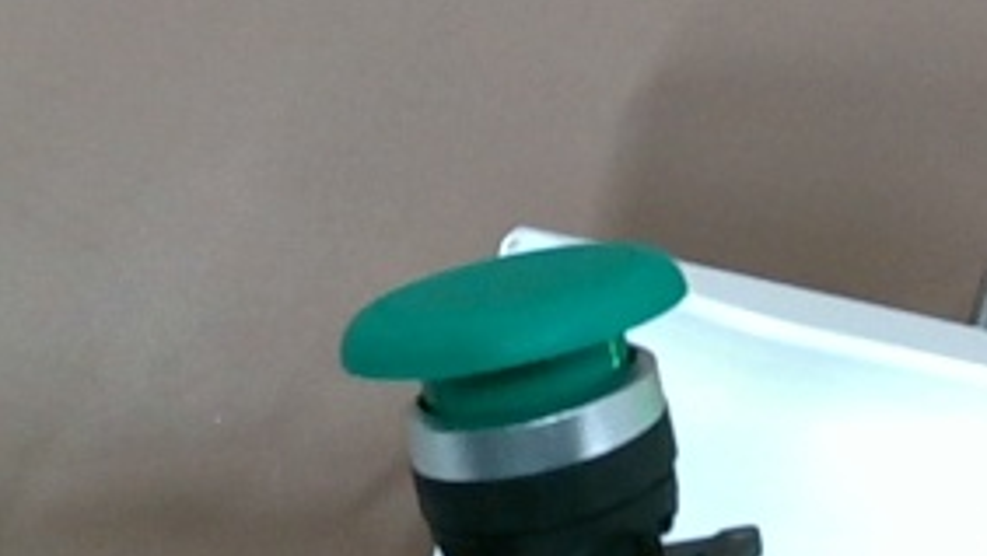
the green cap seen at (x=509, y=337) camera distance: 141 mm
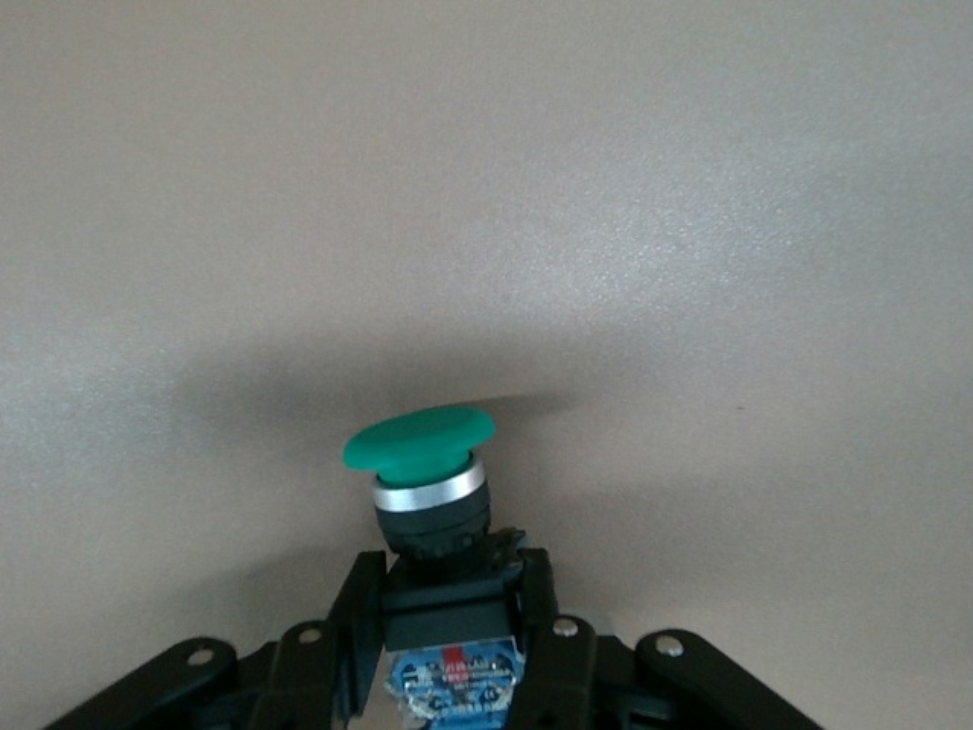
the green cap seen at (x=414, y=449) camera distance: 141 mm
